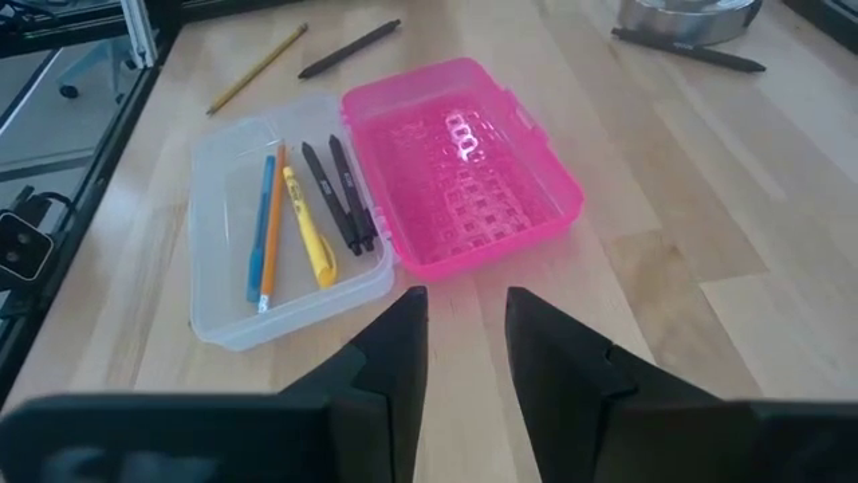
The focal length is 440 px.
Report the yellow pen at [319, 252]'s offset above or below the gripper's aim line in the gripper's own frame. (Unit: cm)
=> You'd move 6.2 centimetres down.
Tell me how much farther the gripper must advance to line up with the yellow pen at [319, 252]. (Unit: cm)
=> Around 19.2 centimetres to go.
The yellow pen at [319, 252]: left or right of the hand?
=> Should be left.
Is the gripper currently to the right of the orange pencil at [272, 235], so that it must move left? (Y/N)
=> Y
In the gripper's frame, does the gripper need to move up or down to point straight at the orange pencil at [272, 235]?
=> The gripper should go down.
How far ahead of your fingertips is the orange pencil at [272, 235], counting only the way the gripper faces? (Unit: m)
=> That'd be 0.222 metres.
